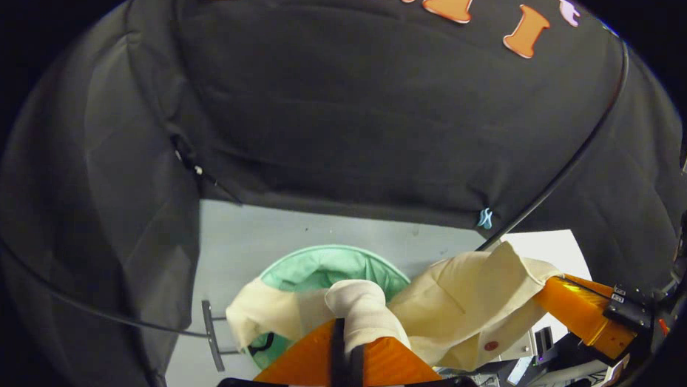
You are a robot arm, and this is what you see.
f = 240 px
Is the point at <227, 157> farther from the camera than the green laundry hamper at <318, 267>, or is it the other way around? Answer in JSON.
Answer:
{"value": "point at <227, 157>"}
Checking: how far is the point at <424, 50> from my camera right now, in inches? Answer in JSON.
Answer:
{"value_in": 21.0}
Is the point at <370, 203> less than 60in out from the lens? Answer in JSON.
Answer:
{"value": true}
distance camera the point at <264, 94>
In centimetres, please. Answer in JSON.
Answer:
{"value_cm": 64.6}
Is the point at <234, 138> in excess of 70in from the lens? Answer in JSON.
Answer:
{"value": false}
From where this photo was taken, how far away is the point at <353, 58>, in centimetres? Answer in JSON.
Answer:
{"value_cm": 57.1}
